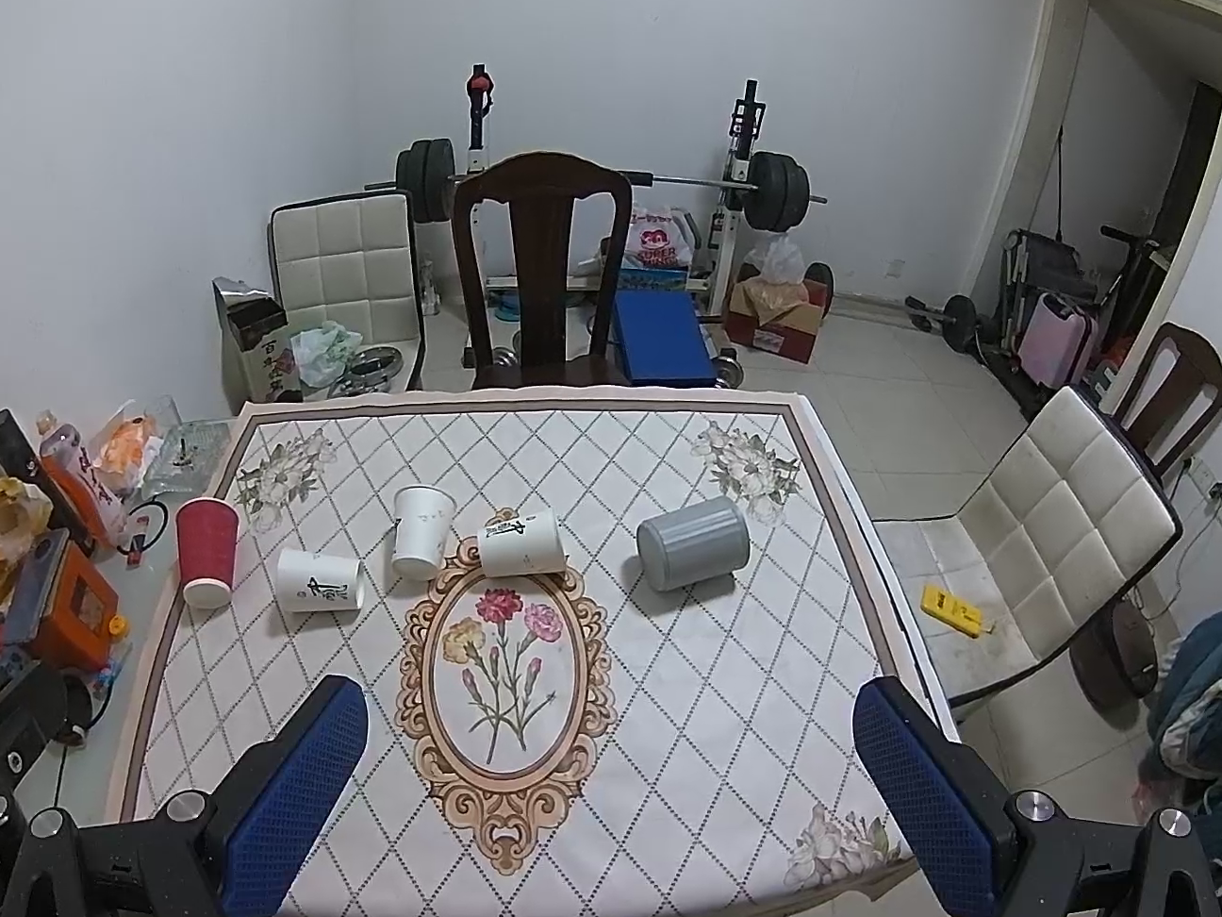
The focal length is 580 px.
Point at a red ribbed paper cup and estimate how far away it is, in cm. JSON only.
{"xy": [208, 553], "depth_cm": 57.0}
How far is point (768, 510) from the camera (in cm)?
75.9
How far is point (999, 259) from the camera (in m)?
2.486
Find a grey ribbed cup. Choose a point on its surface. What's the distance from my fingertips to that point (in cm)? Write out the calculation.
Where the fingertips would meet: at (615, 672), depth ≈ 12.9 cm
Grey ribbed cup: at (691, 542), depth ≈ 61.5 cm
Forward = object depth − fingertip depth = 61.5 − 12.9 = 48.6 cm
Right of the fingertips ≈ 8.5 cm
Down from the fingertips ≈ -0.4 cm
Total distance = √(forward² + right² + down²) = √(48.6² + 8.5² + (-0.4)²) = 49.3 cm
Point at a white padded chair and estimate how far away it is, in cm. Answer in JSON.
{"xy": [1048, 553], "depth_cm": 93.5}
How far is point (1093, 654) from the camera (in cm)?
135.7
